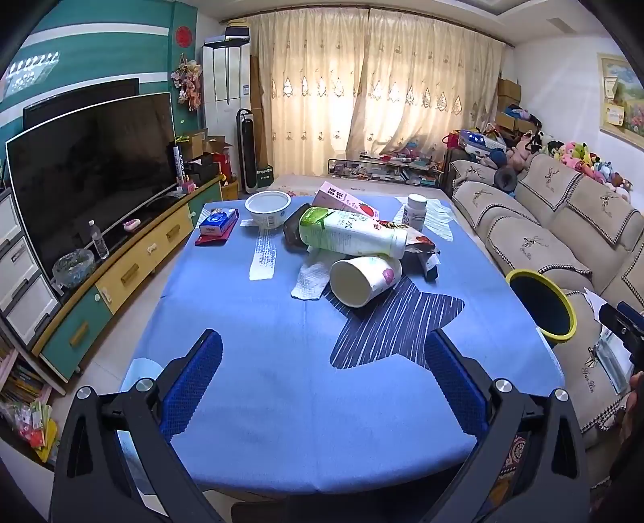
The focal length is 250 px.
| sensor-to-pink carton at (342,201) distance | 16.9 inches |
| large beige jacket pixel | Not in view |
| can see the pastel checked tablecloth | No |
